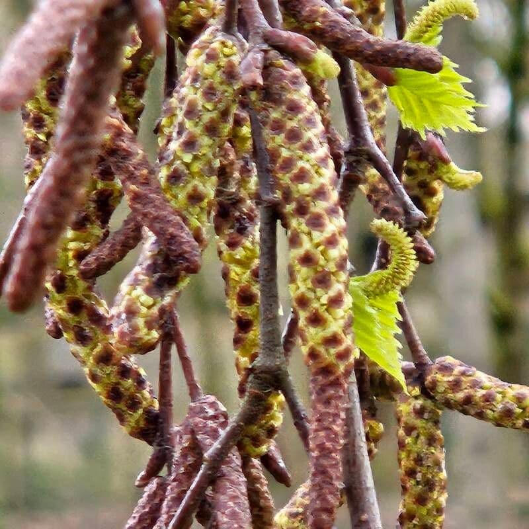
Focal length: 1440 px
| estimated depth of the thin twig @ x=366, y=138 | 0.22 metres |
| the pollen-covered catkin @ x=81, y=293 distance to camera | 0.20 metres |
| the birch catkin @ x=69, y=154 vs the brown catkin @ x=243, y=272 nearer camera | The birch catkin |
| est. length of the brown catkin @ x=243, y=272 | 0.05 metres |
